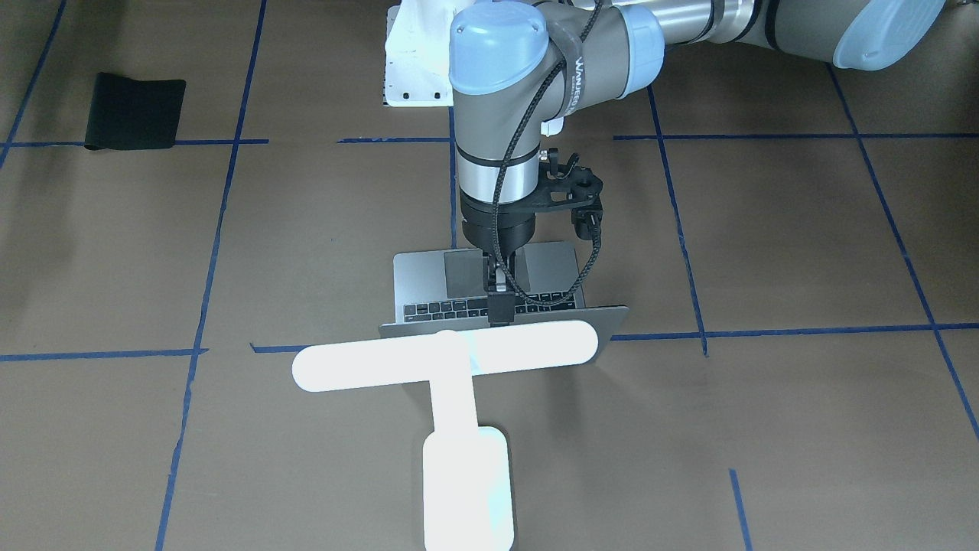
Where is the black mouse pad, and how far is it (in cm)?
(125, 114), 98.2 cm
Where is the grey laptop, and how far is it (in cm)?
(440, 291), 86.1 cm
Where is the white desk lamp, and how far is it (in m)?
(469, 468), 0.435 m
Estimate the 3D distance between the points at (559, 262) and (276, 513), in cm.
56.3
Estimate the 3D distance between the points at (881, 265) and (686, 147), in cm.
39.5
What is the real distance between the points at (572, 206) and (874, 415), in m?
0.672
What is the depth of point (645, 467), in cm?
77.0
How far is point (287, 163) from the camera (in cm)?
96.2
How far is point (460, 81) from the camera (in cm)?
40.6
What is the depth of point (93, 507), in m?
0.724
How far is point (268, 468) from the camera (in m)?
0.749
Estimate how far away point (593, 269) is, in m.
0.906
